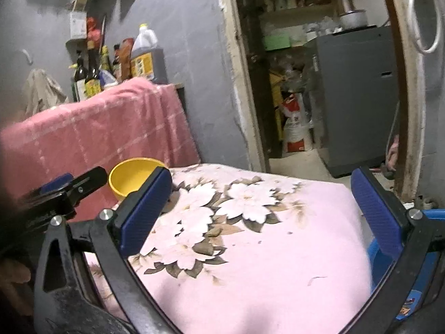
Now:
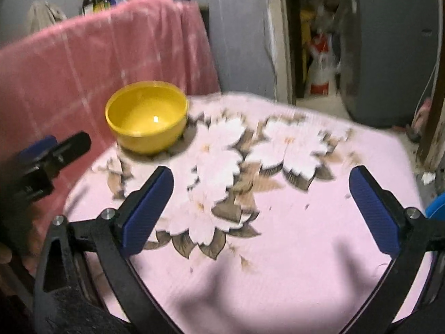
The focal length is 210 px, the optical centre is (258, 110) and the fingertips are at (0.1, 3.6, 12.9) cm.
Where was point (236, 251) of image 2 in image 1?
[210, 273]
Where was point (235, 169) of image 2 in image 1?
[208, 221]
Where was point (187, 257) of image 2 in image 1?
[176, 277]
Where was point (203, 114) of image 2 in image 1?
[184, 182]
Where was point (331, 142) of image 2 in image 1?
[279, 196]
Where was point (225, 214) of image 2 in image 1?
[202, 250]
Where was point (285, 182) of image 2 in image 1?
[244, 226]
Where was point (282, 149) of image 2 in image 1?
[242, 204]
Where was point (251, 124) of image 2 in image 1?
[219, 188]
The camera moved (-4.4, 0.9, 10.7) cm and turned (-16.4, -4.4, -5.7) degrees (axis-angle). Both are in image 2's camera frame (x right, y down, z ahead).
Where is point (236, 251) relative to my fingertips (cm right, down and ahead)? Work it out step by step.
Match in image 1: (210, 273)
Lens distortion: too large to triangulate
Depth by eye ~ 16.8 cm
Right of the camera ~ -2.1 cm
Down from the camera ~ 13.7 cm
From the fingertips = (right, down, depth) - fingertips = (-2.1, 13.7, 16.8) - (0.1, 3.6, 12.9) = (-2.2, 10.1, 3.9) cm
Between the fingers? no
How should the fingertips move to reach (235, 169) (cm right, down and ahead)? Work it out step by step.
Match in image 1: (208, 221)
Lens distortion: too large to triangulate
Depth by eye ~ 26.6 cm
Right of the camera ~ -3.1 cm
Down from the camera ~ 7.8 cm
From the fingertips = (right, down, depth) - fingertips = (-3.1, 7.8, 26.6) - (0.1, 3.6, 12.9) = (-3.2, 4.2, 13.7) cm
Between the fingers? no
